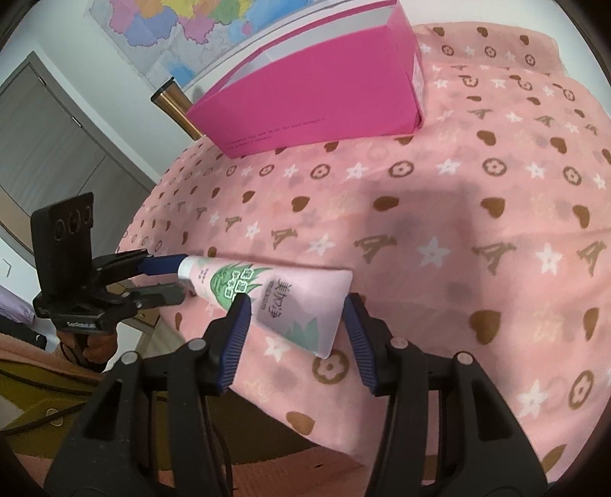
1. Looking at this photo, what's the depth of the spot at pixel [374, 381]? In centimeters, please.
6.3
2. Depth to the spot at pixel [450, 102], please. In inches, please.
6.9
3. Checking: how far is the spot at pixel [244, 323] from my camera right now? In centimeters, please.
9.7
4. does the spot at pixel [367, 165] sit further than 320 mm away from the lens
No.
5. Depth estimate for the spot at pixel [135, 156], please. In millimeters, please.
1146
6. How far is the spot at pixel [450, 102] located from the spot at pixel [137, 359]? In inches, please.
12.1
